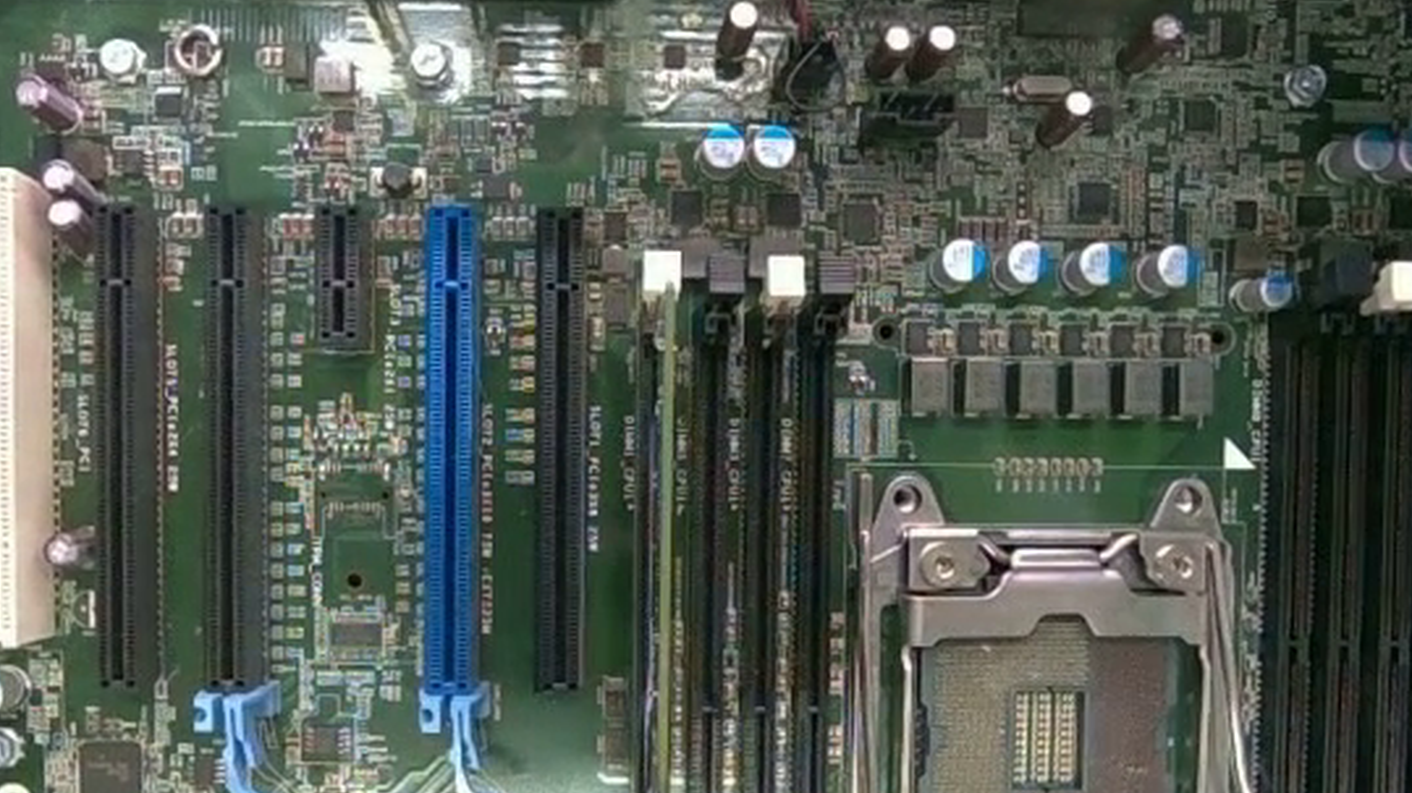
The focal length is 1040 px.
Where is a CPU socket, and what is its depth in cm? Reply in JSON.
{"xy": [1051, 791], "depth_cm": 20.2}
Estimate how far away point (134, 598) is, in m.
0.20
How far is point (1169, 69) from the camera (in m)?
0.20
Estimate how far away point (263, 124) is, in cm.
19.7
